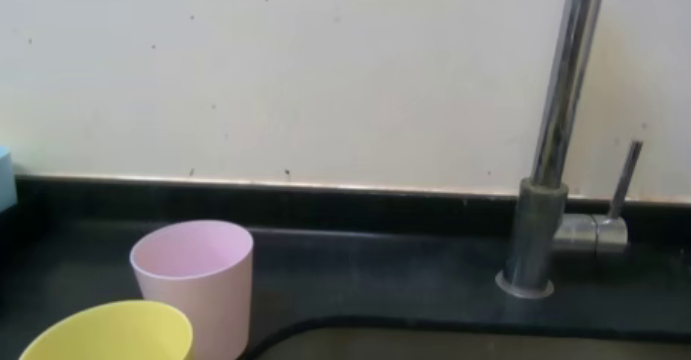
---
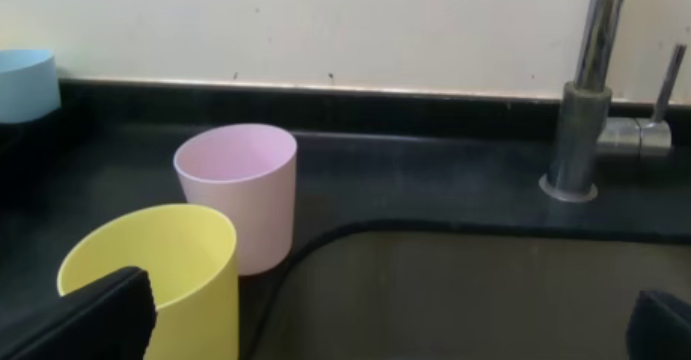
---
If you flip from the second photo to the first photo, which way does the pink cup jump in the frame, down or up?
down
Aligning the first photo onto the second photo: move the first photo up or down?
up
